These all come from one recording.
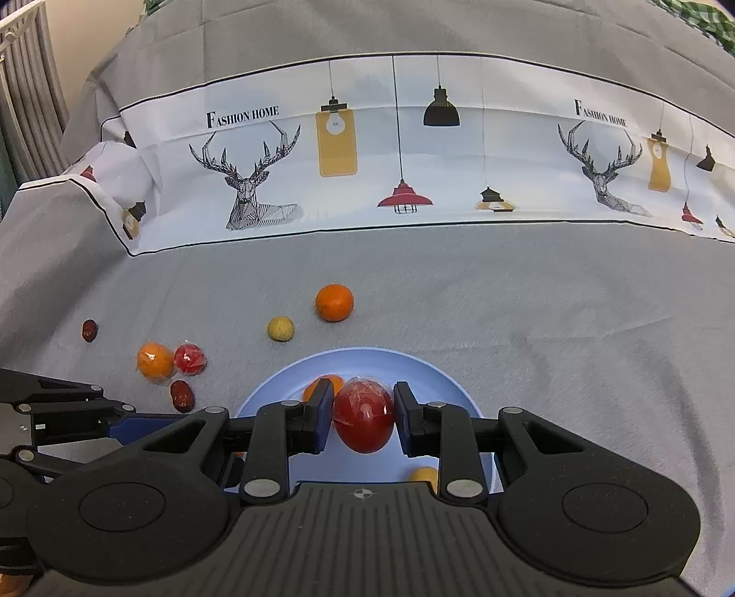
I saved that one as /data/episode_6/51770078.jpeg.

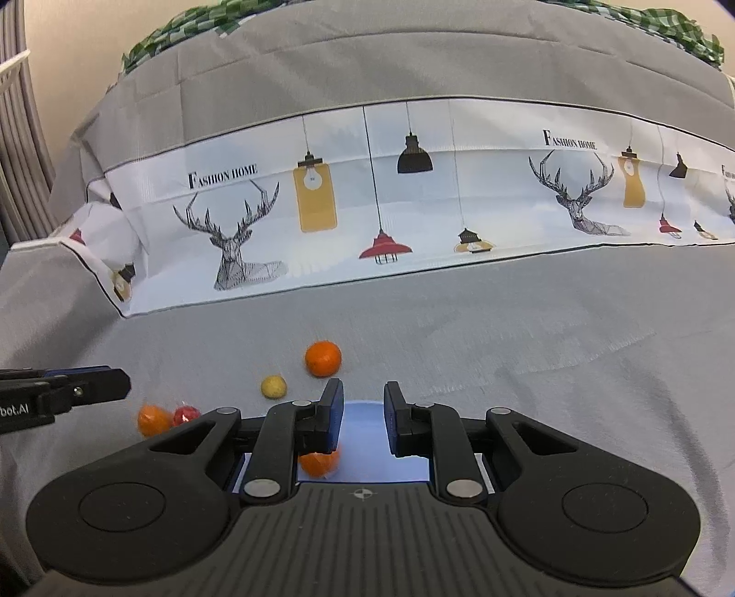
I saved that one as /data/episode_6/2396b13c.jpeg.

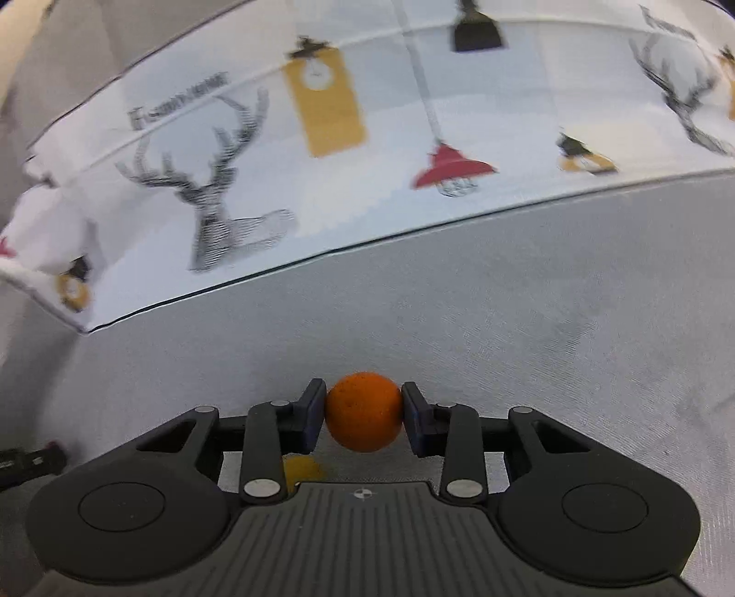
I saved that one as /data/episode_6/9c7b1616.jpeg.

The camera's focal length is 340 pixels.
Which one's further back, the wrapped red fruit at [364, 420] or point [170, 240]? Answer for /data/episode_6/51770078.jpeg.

point [170, 240]

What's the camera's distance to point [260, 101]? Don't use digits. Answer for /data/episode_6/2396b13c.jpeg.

forty-eight centimetres

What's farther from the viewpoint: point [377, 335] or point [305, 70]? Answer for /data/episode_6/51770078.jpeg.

point [305, 70]

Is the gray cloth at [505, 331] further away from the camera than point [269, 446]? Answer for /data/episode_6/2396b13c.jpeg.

yes

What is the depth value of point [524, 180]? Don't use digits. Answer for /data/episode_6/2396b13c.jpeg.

fifty-two centimetres

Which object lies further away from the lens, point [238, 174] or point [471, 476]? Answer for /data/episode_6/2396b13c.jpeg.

point [238, 174]

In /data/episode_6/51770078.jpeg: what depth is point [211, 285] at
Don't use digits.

forty-one centimetres

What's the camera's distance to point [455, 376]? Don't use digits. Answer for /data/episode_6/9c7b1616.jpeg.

twenty centimetres

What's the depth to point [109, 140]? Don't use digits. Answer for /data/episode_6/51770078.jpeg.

forty-eight centimetres

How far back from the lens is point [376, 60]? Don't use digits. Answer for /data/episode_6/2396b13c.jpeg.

forty-five centimetres

